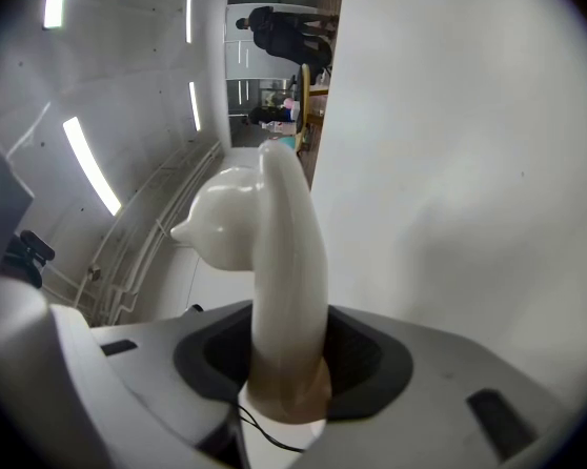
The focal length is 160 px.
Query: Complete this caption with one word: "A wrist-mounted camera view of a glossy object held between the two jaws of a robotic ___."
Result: Gripper
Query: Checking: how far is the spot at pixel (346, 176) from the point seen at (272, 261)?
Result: Approximately 185 mm.
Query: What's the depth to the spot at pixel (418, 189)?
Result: 95 mm, roughly.
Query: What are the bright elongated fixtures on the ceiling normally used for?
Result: They are normally used for lighting a room.
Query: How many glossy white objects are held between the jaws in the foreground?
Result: One glossy white object is held between the jaws.
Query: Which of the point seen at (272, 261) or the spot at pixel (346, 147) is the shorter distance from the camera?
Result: It looks like the point seen at (272, 261) is nearer.
